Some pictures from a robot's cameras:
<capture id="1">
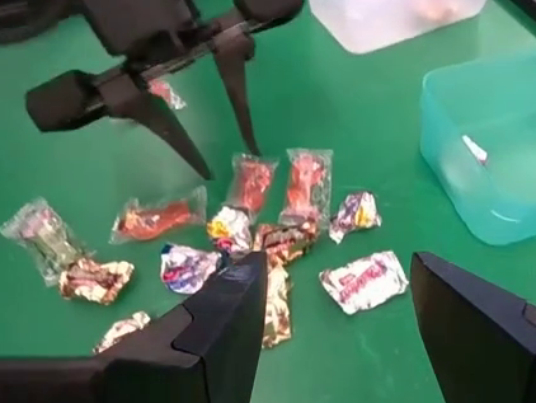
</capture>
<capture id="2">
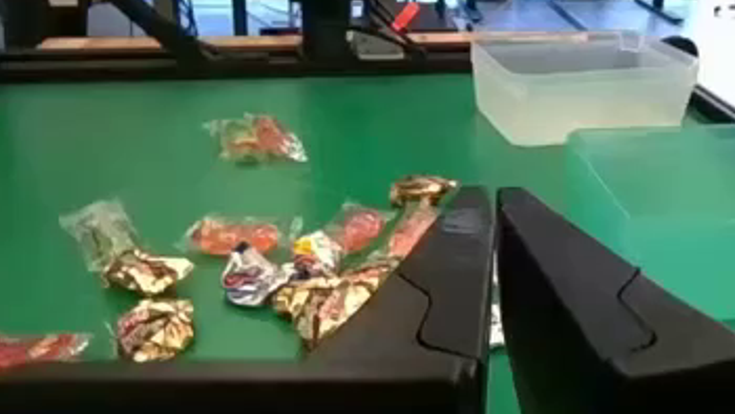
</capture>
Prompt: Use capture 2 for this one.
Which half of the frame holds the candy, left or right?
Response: left

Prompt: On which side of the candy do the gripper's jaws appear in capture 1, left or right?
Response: left

